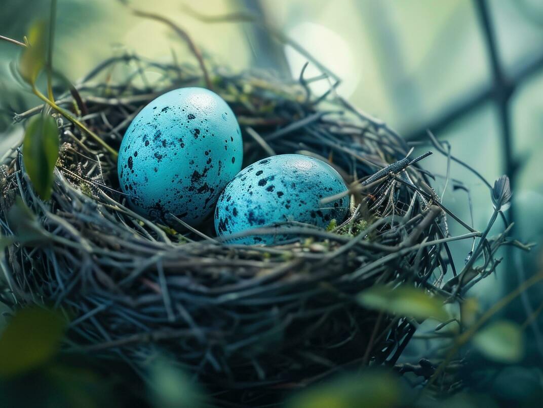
[INFO] width of the blue speckled egg near (x=180, y=155) in scene (centimetres): 2.0
